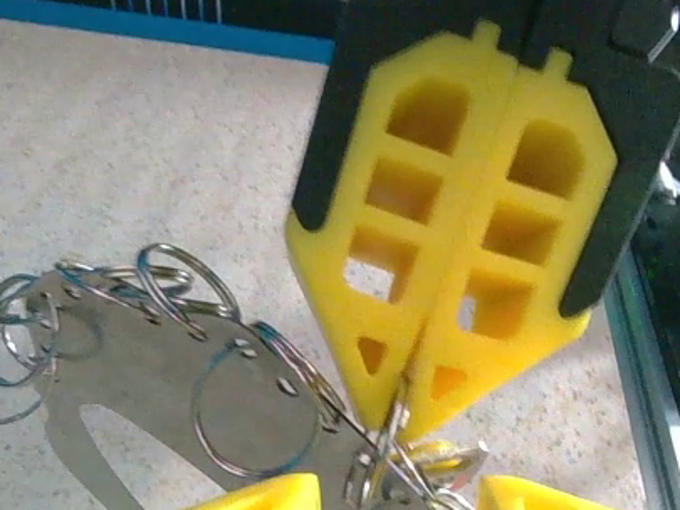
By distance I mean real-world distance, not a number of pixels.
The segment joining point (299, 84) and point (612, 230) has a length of 20.8 inches.
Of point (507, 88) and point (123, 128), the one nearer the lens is point (507, 88).
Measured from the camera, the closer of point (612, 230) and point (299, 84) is point (612, 230).
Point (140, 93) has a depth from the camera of 22.4 inches.
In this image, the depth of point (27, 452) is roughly 12.8 inches.
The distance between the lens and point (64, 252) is 16.8 inches.
